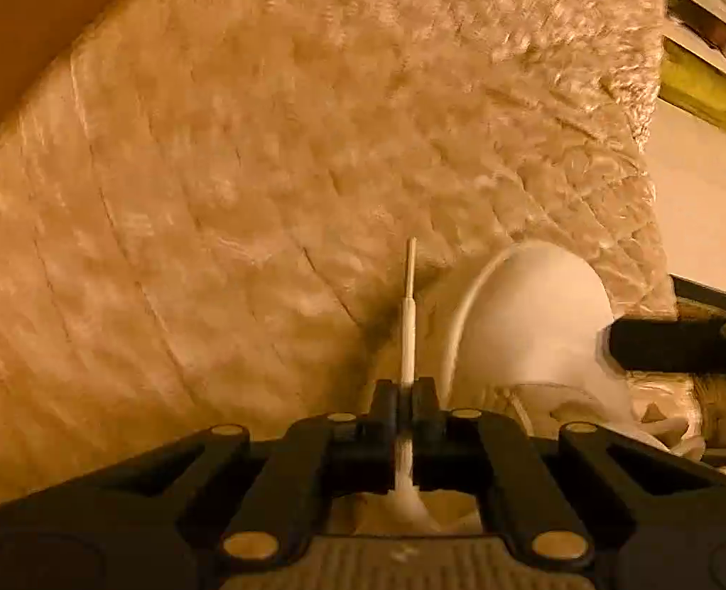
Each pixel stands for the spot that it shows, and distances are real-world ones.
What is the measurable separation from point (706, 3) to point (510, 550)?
161.5 cm

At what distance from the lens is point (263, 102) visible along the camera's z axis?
0.338m

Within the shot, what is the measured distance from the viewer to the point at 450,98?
1.292ft

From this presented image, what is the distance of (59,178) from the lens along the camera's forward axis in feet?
0.867

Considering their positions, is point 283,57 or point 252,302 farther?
point 283,57

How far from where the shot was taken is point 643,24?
0.451 metres

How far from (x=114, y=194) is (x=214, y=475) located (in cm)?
24.0

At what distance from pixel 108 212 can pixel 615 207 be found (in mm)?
364

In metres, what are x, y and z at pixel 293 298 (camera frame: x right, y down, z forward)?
(-0.035, 0.002, 0.268)

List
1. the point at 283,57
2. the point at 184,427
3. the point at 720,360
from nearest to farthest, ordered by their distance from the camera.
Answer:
the point at 720,360 → the point at 184,427 → the point at 283,57

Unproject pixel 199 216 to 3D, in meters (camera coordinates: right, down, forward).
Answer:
(-0.091, -0.042, 0.279)

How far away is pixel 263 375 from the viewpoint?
24.4cm

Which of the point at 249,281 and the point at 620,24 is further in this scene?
the point at 620,24

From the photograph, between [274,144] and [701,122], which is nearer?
[274,144]

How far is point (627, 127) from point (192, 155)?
0.409 metres

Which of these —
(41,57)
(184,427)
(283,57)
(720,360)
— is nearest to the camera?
(720,360)

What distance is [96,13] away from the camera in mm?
340

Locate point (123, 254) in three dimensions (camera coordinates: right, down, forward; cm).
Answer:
(-12.6, -2.0, 25.5)

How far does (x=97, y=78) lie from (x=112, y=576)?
348mm

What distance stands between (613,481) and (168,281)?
0.232 metres

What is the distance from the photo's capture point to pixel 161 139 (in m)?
0.300

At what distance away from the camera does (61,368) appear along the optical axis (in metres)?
0.217

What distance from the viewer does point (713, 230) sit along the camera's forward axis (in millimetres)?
1123
